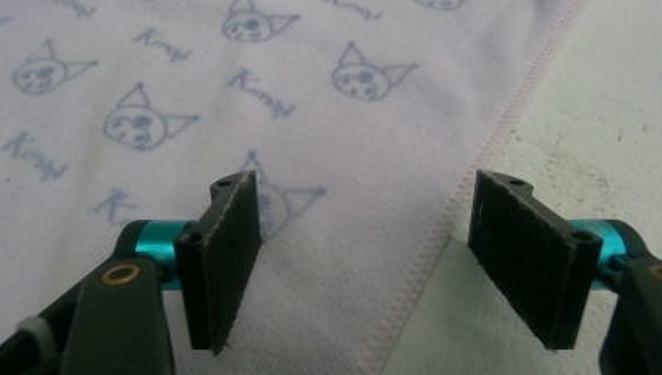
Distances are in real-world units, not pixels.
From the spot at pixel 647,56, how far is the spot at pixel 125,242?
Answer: 18.6 cm
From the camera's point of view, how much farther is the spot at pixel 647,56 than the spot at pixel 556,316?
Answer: 7.5 cm
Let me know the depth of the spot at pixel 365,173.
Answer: 10.4 cm
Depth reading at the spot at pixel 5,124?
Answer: 12.3 cm
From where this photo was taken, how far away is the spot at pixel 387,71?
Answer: 13.0 cm
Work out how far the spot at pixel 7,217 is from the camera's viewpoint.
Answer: 10.2 cm
